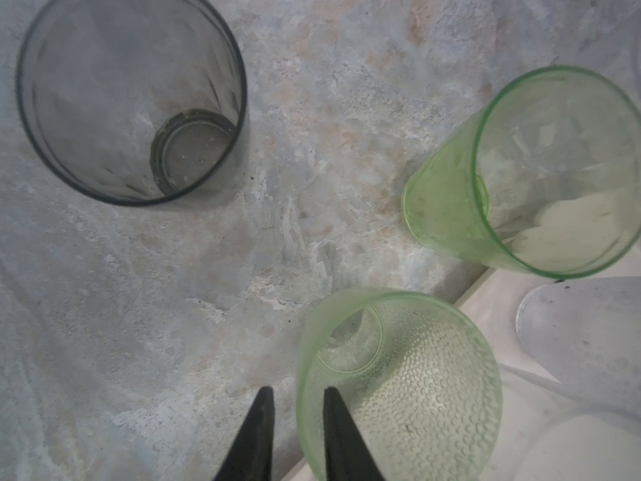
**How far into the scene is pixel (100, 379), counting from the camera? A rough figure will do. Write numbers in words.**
One hundred fifty-two millimetres

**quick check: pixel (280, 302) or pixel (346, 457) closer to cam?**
Pixel (346, 457)

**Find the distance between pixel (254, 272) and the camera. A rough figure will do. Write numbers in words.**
One hundred sixty-six millimetres

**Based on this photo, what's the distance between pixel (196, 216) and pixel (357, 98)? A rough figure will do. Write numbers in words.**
One hundred twenty-five millimetres

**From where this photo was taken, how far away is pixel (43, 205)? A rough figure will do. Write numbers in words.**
One hundred fifty millimetres

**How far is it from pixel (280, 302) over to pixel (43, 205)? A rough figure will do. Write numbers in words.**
One hundred fifty-two millimetres

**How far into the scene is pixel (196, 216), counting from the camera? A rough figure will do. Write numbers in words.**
One hundred sixty-two millimetres

